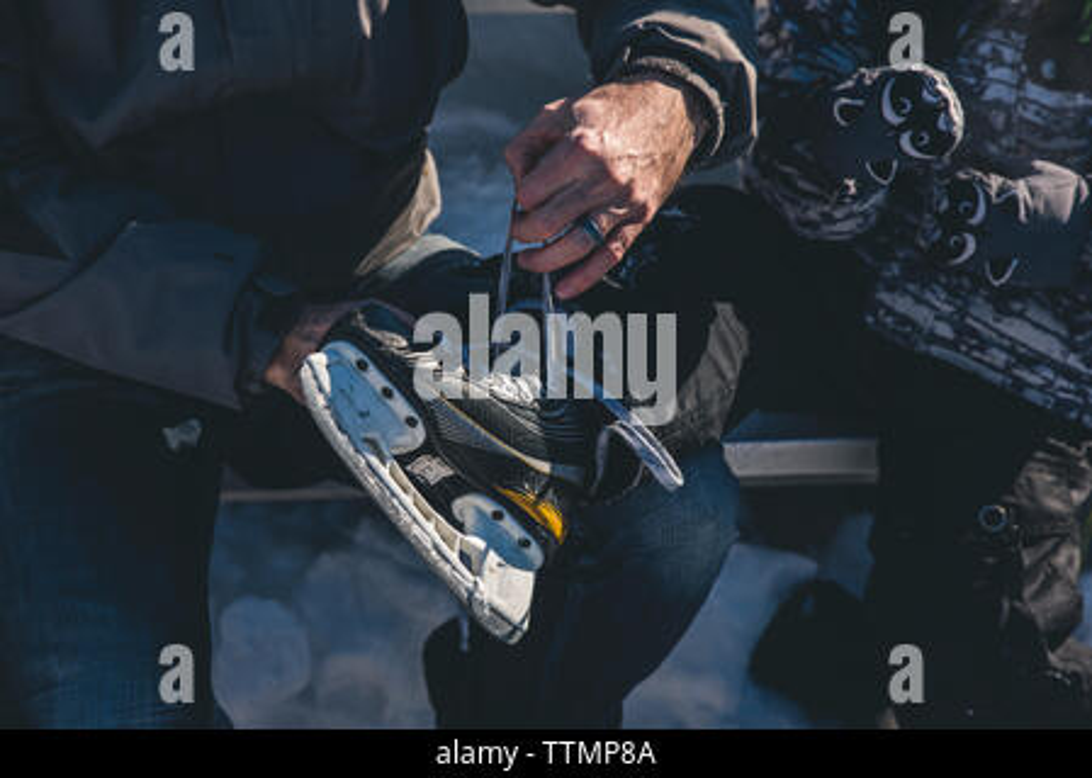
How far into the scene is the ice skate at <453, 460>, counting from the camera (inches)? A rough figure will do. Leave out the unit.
32
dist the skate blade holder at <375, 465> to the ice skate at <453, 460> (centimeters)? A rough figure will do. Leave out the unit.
5
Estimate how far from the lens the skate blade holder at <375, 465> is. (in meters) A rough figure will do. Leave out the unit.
0.78
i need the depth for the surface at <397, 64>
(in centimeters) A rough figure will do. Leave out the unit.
92
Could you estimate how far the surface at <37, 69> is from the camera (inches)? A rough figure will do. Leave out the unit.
33
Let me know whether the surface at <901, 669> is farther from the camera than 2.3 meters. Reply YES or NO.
NO
